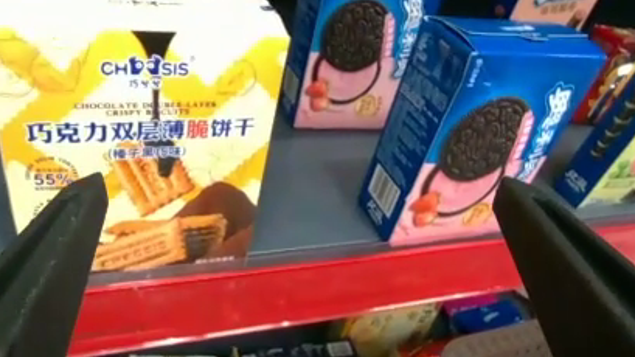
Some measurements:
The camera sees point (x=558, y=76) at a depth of 294 millimetres.
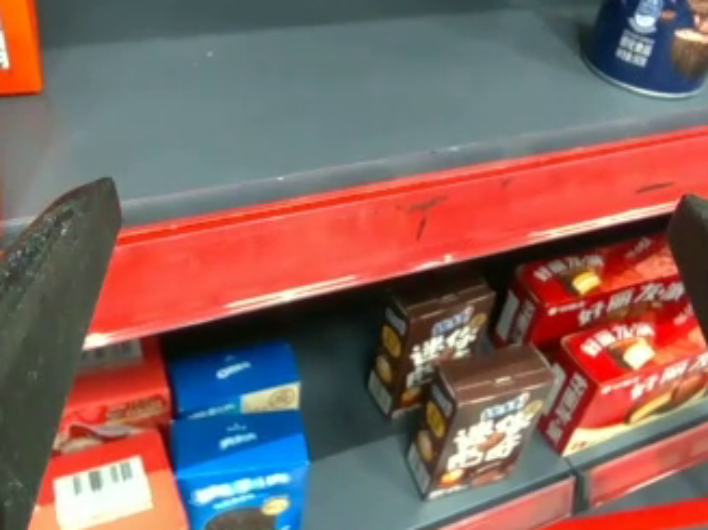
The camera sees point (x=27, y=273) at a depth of 98 millimetres.
